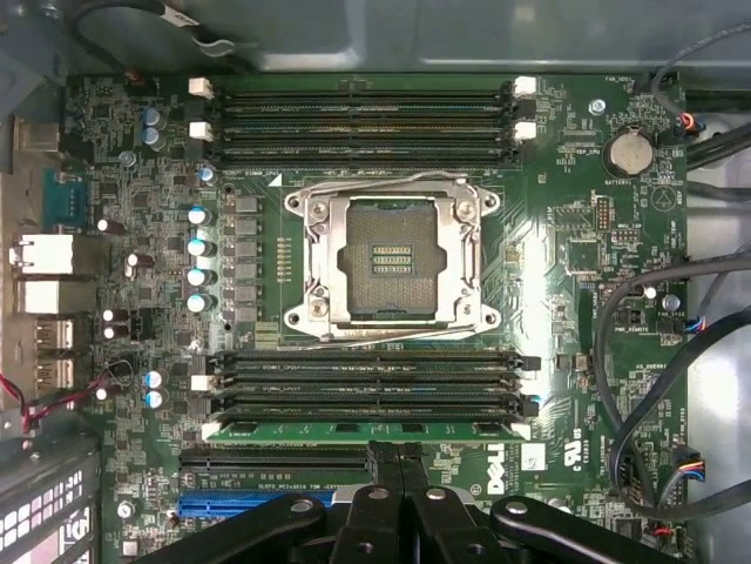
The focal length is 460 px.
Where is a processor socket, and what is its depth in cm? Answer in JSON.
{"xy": [392, 246], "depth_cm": 22.0}
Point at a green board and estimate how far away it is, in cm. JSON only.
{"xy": [575, 229], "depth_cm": 22.2}
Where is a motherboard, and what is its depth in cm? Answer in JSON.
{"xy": [350, 261], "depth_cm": 21.9}
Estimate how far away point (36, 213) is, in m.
0.207
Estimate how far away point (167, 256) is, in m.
0.224
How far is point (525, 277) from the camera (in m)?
0.222
